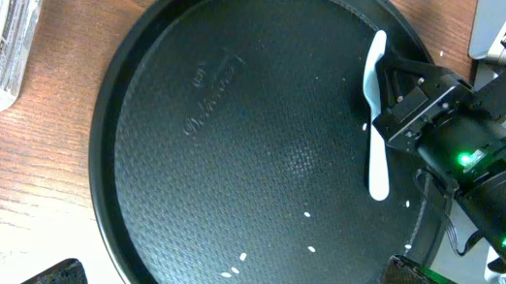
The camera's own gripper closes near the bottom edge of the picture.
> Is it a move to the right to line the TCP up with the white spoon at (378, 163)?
yes
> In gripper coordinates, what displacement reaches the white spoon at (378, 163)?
right: 14.7 cm, then down: 7.0 cm, then forward: 21.8 cm
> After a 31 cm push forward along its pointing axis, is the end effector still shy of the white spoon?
no
